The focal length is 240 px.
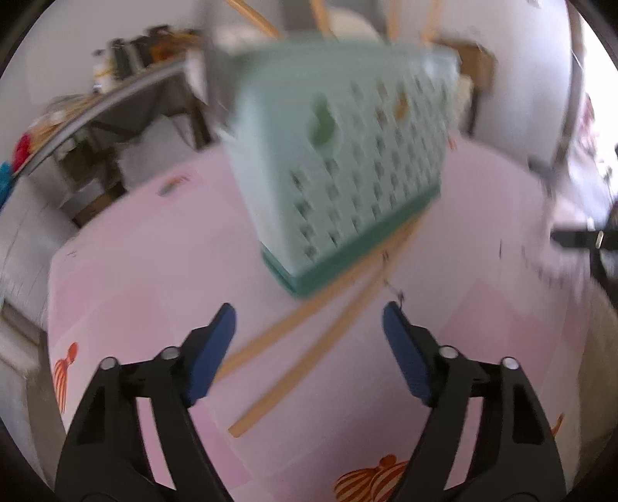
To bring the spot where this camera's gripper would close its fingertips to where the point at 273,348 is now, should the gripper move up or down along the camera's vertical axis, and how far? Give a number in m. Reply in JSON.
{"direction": "down", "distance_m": 0.025}

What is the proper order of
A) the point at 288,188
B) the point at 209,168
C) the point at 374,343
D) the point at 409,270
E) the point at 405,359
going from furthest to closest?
1. the point at 209,168
2. the point at 409,270
3. the point at 374,343
4. the point at 288,188
5. the point at 405,359

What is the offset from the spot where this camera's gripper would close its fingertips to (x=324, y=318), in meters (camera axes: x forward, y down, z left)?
(0.007, 0.009, -0.008)

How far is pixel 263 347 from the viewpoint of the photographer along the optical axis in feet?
0.422

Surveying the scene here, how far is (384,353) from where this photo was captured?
11.8cm

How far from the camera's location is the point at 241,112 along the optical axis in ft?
0.253

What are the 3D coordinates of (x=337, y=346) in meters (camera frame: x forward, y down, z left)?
(0.125, 0.057, -0.015)

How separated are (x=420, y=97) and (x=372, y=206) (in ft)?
0.274

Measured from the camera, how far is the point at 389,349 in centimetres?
11.9

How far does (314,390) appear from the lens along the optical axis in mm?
108

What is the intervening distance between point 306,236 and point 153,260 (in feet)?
0.519

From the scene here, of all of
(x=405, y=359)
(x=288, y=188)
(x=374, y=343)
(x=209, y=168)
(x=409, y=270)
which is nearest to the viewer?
(x=405, y=359)

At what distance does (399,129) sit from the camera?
0.415ft

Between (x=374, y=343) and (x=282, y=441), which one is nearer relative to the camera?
(x=282, y=441)

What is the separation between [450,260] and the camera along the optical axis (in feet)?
0.507

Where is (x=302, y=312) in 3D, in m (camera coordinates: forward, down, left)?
(0.142, 0.041, 0.005)

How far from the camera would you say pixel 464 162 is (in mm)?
252

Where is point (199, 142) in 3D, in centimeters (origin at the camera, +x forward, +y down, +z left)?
(134.0, -68.0, 73.0)

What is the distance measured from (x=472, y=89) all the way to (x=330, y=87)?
1.587m

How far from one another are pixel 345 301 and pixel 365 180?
7.4cm

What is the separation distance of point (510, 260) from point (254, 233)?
0.719ft

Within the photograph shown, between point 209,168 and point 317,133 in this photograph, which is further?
point 209,168

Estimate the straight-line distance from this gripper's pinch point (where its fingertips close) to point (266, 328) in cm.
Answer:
3.2

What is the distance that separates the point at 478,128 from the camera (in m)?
1.272

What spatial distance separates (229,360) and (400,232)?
0.153m

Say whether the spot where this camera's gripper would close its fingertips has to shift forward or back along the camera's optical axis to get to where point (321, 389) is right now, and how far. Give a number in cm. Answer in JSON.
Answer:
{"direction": "back", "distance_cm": 2.2}

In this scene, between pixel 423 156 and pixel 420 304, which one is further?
pixel 423 156
